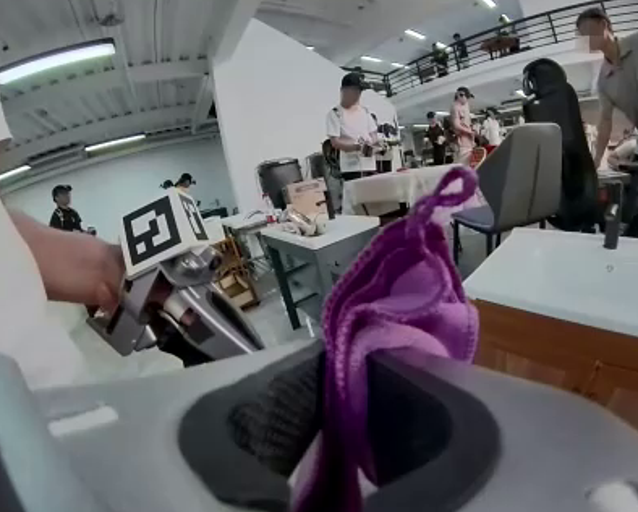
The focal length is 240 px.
### How far back from the lens is the spot at column 195, row 52 (m)? Format: JSON
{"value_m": 2.35}

### How far back from the lens is the spot at column 318, row 167 (m)? Format: JSON
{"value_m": 3.50}

### How far back from the lens is the spot at column 238, row 33 (m)? Format: JSON
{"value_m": 1.86}

